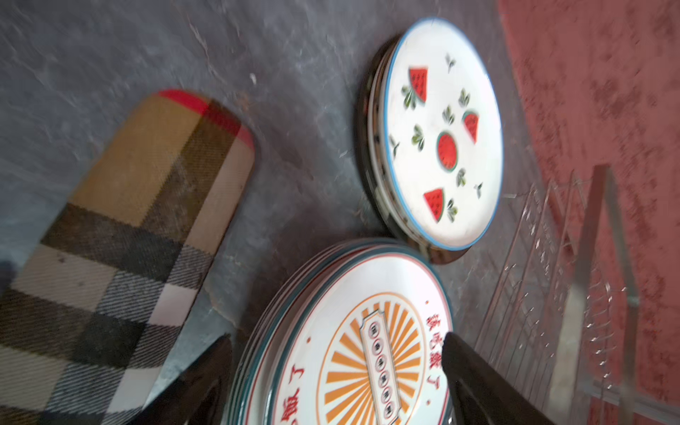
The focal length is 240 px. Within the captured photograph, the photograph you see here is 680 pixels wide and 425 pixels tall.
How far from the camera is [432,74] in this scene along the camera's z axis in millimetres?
237

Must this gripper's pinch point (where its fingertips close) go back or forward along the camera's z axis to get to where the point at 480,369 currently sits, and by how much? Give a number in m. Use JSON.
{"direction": "back", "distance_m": 0.021}

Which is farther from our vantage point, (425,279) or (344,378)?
(425,279)

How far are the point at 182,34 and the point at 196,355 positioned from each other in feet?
0.599

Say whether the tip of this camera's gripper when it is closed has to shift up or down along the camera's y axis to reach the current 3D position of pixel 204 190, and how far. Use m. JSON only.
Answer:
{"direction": "up", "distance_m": 0.061}

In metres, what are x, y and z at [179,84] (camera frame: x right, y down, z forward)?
(-0.096, -0.072, 0.144)

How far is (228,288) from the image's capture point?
15.3cm

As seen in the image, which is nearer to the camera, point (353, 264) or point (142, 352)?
point (142, 352)

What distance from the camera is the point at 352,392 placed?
0.169 m

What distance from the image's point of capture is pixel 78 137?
0.388 feet

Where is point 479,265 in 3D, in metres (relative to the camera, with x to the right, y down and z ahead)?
(0.205, 0.073, 0.342)

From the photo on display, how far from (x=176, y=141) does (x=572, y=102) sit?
624 millimetres

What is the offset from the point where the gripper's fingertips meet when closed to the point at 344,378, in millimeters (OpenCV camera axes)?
(6, 58, 72)

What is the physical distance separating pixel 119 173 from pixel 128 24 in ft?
0.291

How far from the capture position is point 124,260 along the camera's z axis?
0.100 m

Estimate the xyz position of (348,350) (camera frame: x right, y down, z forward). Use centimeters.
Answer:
(0.8, 9.2, 16.8)

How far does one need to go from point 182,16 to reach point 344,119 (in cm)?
12.7

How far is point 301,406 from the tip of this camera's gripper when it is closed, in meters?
0.080

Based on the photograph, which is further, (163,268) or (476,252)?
(476,252)

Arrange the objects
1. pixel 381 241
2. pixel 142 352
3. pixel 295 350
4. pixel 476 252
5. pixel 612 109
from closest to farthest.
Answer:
pixel 142 352
pixel 295 350
pixel 381 241
pixel 476 252
pixel 612 109

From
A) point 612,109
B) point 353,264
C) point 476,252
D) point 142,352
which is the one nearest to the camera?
point 142,352

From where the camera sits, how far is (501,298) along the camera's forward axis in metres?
0.377

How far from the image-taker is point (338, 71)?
211mm

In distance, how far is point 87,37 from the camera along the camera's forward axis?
0.401 ft

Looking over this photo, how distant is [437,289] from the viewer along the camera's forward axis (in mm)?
216

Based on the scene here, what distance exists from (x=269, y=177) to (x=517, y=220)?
1.476 feet

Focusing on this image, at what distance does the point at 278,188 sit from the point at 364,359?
134 millimetres
